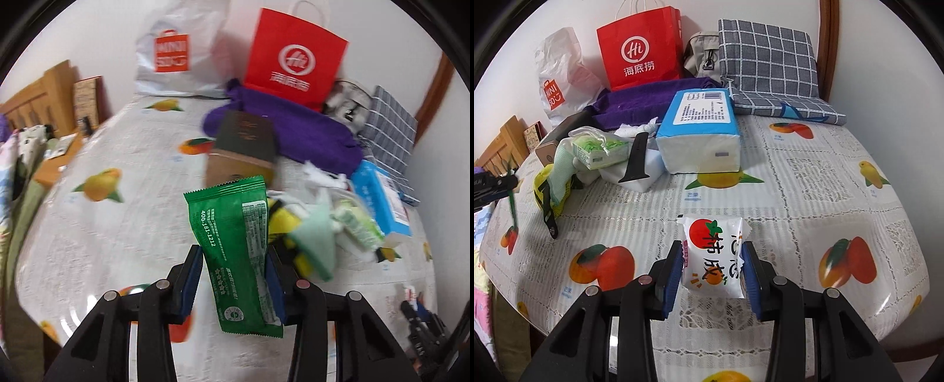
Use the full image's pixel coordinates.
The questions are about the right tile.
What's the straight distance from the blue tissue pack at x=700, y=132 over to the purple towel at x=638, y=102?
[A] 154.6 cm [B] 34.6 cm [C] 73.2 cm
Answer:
B
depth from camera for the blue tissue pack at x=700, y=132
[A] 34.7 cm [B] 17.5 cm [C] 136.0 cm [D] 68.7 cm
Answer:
B
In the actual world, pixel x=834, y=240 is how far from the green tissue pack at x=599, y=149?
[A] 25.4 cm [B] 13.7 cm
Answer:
A
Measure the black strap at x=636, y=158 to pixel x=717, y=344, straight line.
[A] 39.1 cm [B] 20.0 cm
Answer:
B
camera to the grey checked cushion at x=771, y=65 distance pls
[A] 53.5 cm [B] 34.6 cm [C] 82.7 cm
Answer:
B
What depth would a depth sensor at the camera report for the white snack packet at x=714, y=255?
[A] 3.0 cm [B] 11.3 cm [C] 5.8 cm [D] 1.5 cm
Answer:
B
